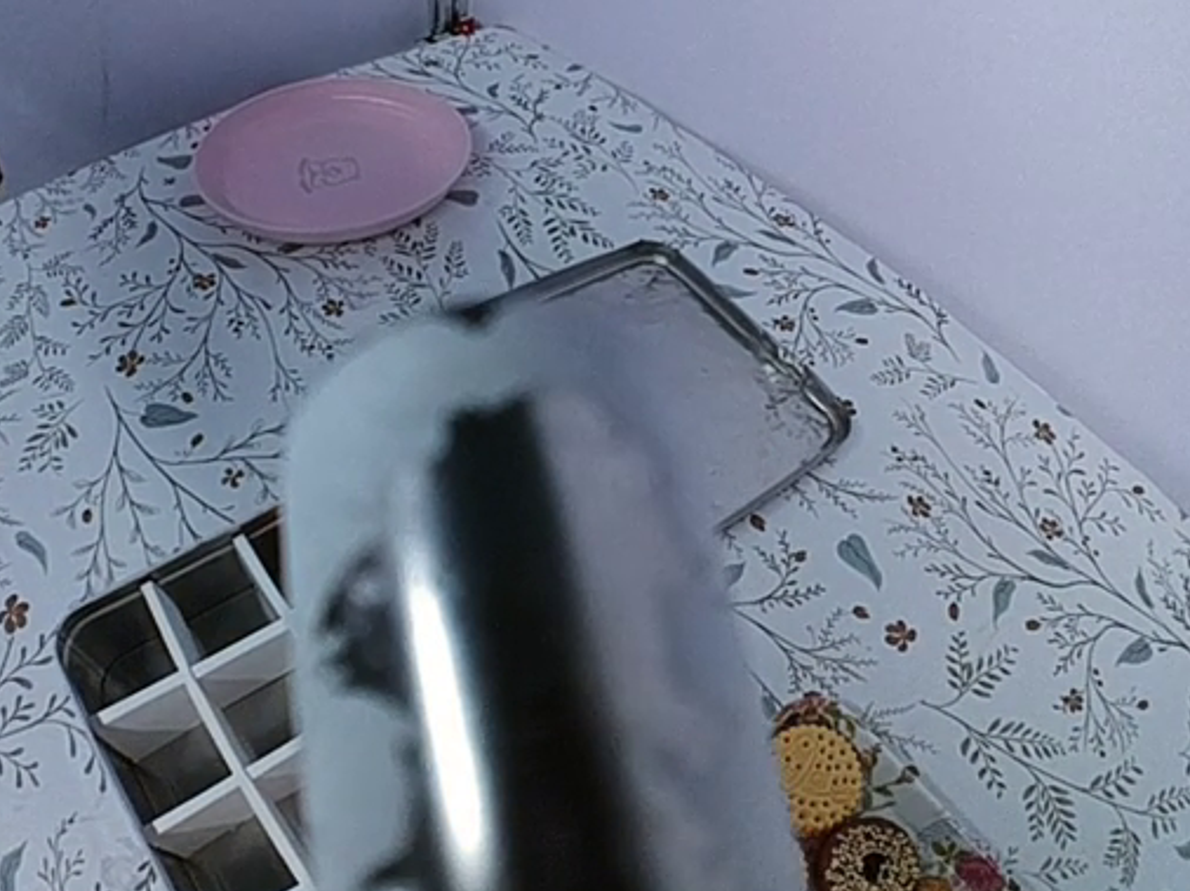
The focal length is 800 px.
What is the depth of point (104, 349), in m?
0.43
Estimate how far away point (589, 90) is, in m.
0.67
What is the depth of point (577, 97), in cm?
65.6
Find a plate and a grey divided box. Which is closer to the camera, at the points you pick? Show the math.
Plate: at (325, 158), depth ≈ 56.4 cm
Grey divided box: at (179, 661), depth ≈ 26.4 cm
Comparison: 26.4 < 56.4
Closer to the camera: grey divided box
